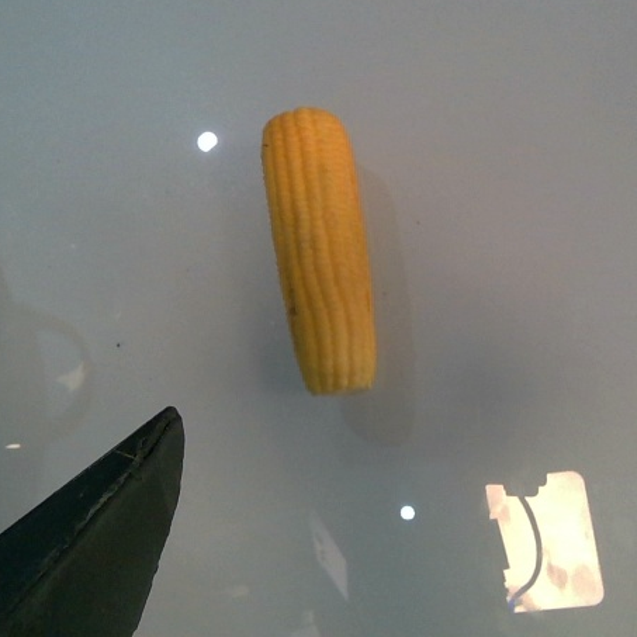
**Question:** Is the pointing axis of your fingers within 0.7 inches of the corn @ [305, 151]? Return a boolean.
**Answer:** false

**Question:** The corn — how far ahead of the fingertips along the approach axis (inches)?
**Answer:** 8.2 inches

